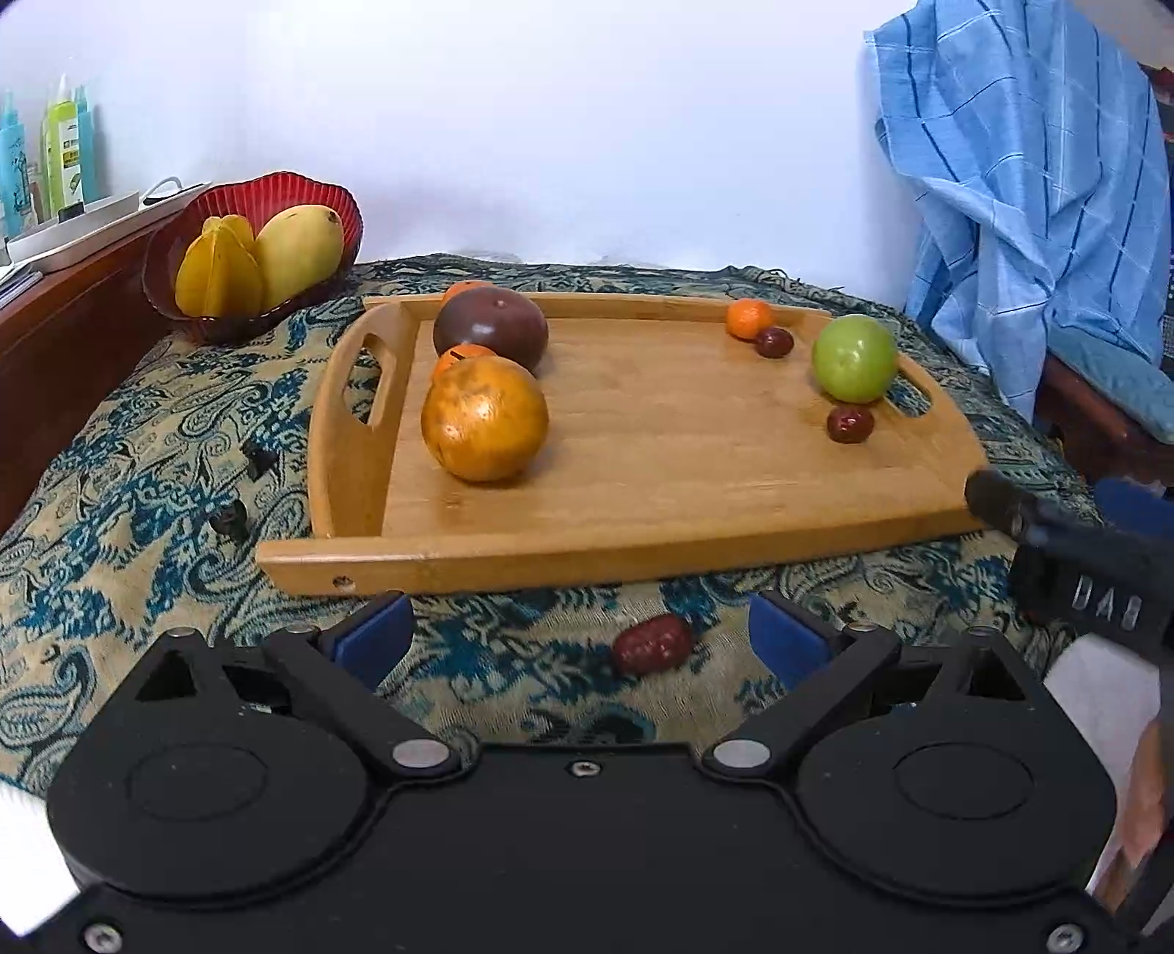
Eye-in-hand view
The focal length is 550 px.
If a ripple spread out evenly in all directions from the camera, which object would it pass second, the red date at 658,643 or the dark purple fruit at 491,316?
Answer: the dark purple fruit
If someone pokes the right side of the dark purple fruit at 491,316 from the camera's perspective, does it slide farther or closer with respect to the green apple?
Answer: farther
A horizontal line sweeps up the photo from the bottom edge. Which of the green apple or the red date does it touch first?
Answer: the red date
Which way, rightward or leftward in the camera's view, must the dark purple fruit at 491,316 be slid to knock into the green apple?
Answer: rightward
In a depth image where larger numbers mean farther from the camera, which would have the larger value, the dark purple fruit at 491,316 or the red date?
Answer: the dark purple fruit
